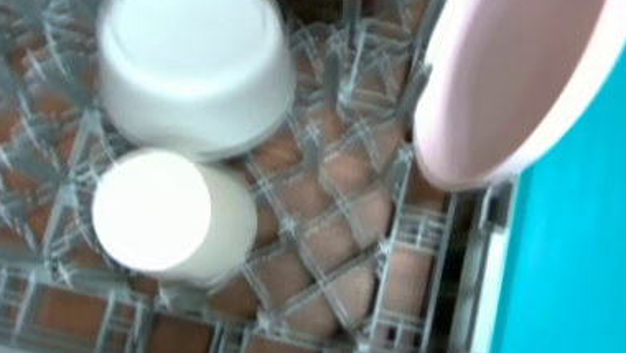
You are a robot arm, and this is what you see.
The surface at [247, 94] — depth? 29.3 cm
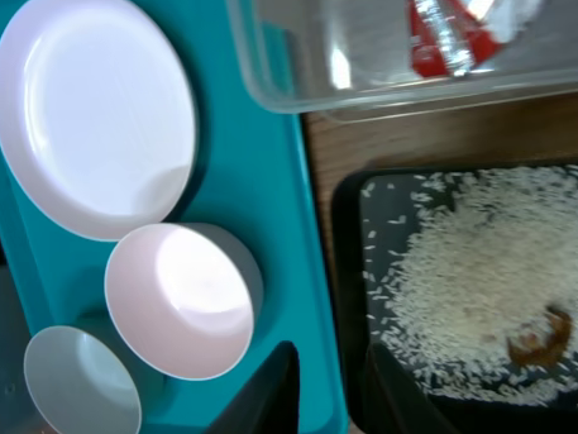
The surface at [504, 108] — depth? 23.6 cm
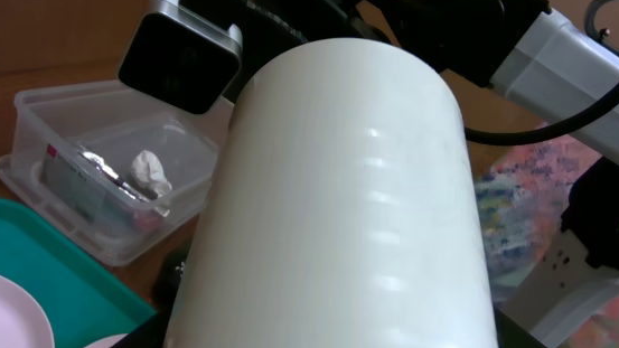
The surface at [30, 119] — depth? 38.2 cm
